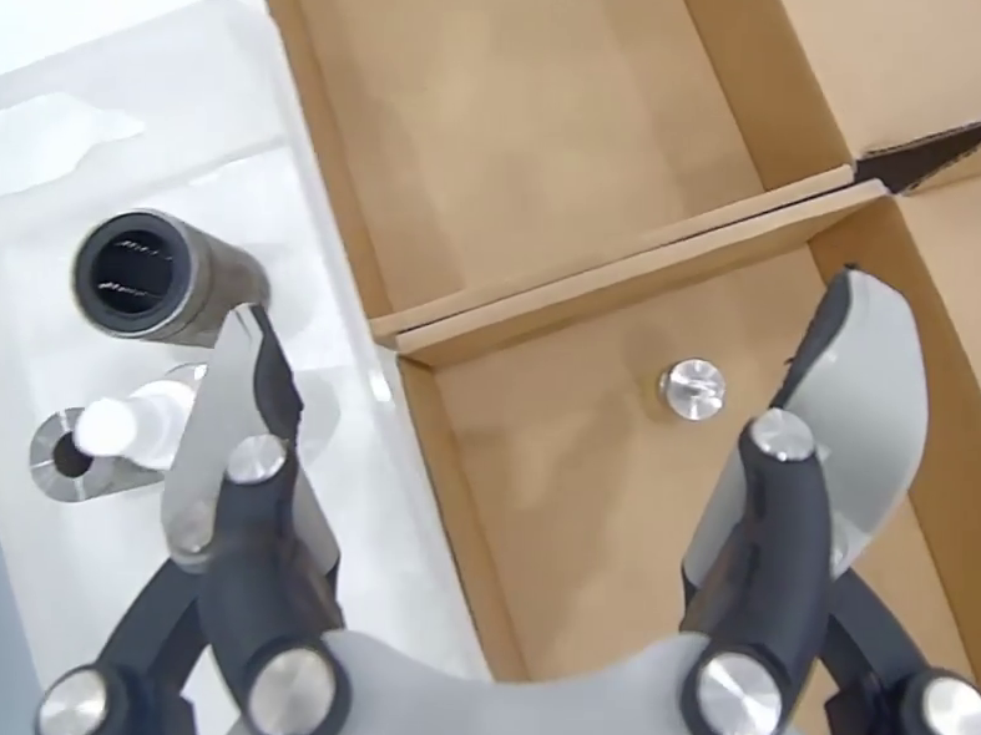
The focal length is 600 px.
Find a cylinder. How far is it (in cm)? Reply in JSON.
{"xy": [150, 277], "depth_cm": 26.2}
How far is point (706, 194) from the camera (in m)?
0.31
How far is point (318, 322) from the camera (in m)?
0.29
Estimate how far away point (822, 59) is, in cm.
25.2
